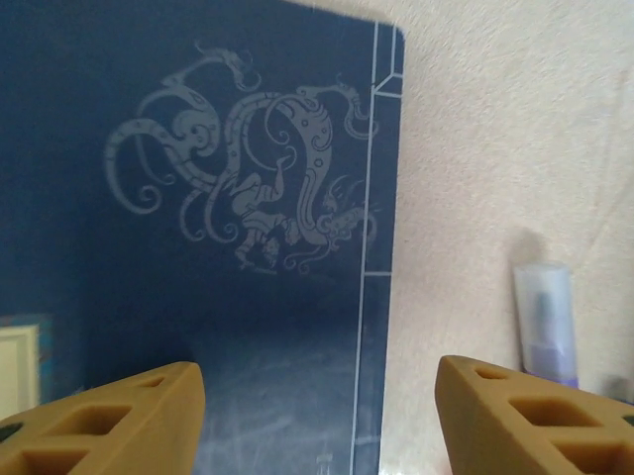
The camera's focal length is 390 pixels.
**Checking: how far is the dark blue notebook located at (198,198) from my camera right now? I need it in cm. Just the number.**
9.0

**Checking: how far is the spot at pixel (545,228) from my camera right now? I need it in cm. Just the number.**
13.1

**Checking: how far is the spot at pixel (525,76) from my camera right now? I need it in cm. Just the number.**
12.4

**Checking: how far is the spot at pixel (135,23) from my camera right now? I need it in cm. Just the number.**
8.6

**Checking: how far is the spot at pixel (184,412) from my camera right now? I need it in cm. Just the number.**
8.3

**Checking: how far is the spot at pixel (500,115) from my camera right now? I need it in cm. Just the number.**
12.3

**Give the range difference of the spot at pixel (585,40) relative to the spot at pixel (99,344). I need it in cm. Just the number.**
4.2

**Length of the straight line joining the dark blue notebook located at (198,198) and the spot at pixel (184,412)? I need it in cm. Just the number.**
4.7

